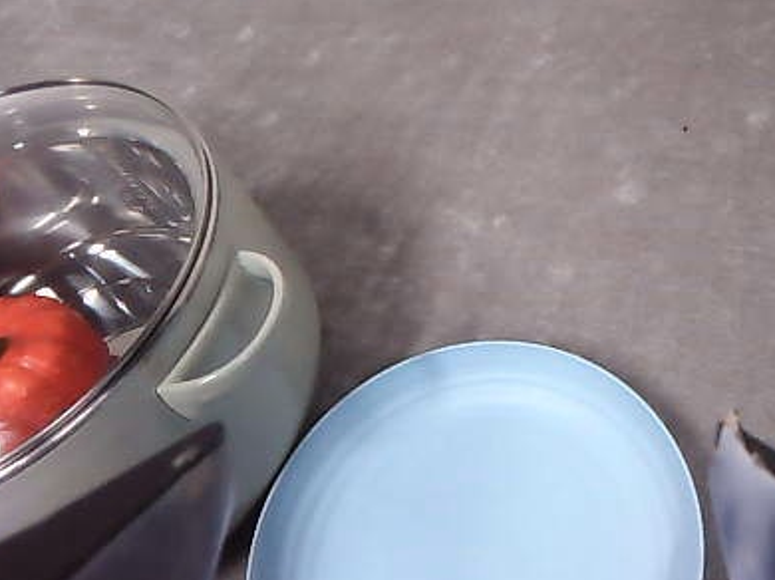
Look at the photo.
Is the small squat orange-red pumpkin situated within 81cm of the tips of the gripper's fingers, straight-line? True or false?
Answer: True
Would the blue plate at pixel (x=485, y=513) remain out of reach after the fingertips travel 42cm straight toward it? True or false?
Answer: False
